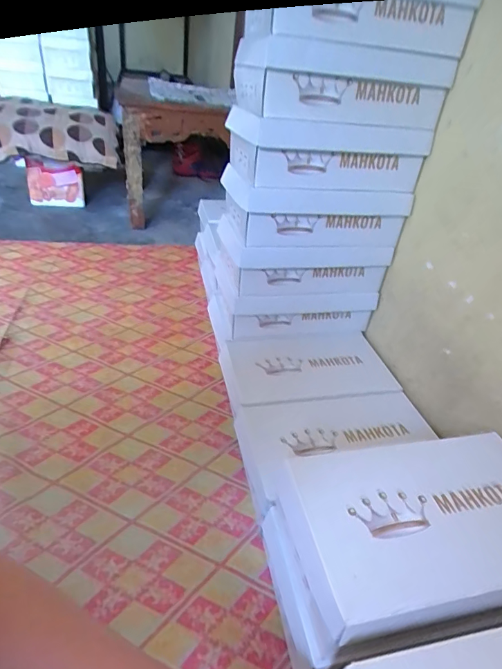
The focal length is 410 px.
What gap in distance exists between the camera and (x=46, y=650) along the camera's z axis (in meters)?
0.264

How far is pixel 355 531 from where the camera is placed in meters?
0.398

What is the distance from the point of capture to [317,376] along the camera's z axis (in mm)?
721

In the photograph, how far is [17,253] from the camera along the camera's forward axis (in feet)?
3.579

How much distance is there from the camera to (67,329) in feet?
2.904

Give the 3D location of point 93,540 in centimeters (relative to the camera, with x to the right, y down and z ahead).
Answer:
(-20.7, 26.9, 54.2)

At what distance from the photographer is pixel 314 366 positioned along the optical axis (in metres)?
0.740

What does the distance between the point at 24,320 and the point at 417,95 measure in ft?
2.775

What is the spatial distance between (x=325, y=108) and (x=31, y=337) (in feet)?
2.271

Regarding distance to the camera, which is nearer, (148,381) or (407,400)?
(407,400)

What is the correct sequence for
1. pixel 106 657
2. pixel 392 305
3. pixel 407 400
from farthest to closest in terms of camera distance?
pixel 392 305
pixel 407 400
pixel 106 657

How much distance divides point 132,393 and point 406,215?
0.581 metres

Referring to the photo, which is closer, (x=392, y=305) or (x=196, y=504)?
(x=196, y=504)

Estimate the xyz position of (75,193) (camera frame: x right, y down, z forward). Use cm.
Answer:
(-58.3, -46.8, 137.0)

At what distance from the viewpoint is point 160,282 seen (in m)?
1.104

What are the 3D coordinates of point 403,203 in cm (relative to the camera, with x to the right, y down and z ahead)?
(25.7, -22.1, 69.9)

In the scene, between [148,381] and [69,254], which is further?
[69,254]

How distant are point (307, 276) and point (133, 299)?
47.9 cm

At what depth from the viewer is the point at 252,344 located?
0.790 meters

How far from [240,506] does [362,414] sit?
237 millimetres

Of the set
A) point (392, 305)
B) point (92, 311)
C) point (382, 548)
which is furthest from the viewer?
point (92, 311)

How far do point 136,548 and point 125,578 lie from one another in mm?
37

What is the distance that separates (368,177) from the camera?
66.8 centimetres
